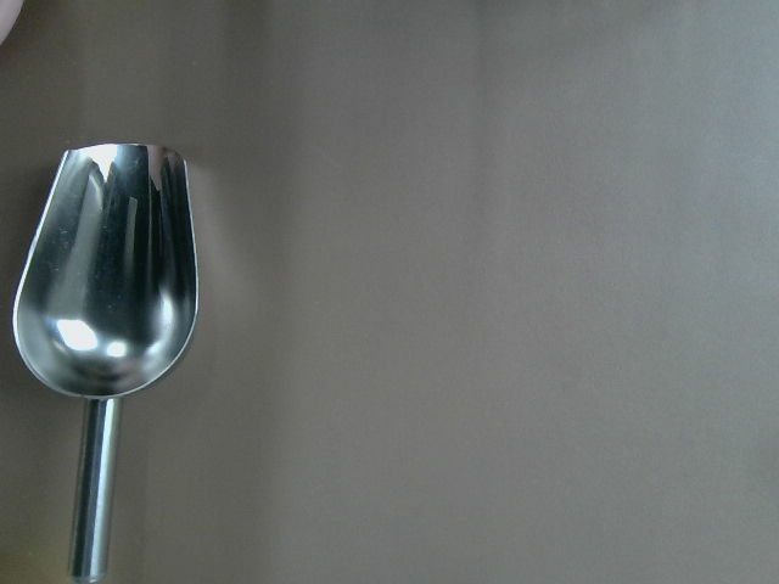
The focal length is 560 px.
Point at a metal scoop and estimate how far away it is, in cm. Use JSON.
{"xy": [106, 297], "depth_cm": 32.1}
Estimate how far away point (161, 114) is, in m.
0.34
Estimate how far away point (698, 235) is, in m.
0.35
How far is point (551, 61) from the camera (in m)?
0.34
